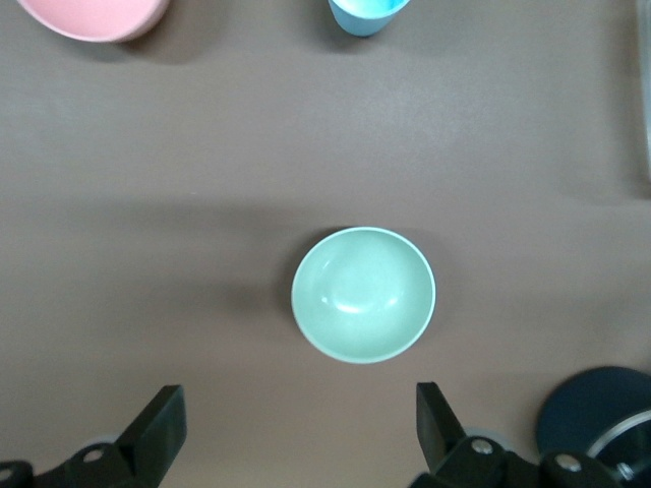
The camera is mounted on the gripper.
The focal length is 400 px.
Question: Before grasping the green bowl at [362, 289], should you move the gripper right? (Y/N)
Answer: Y

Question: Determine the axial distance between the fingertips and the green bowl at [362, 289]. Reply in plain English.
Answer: Along where the gripper points, the separation between its tips and the green bowl at [362, 289] is 247mm.

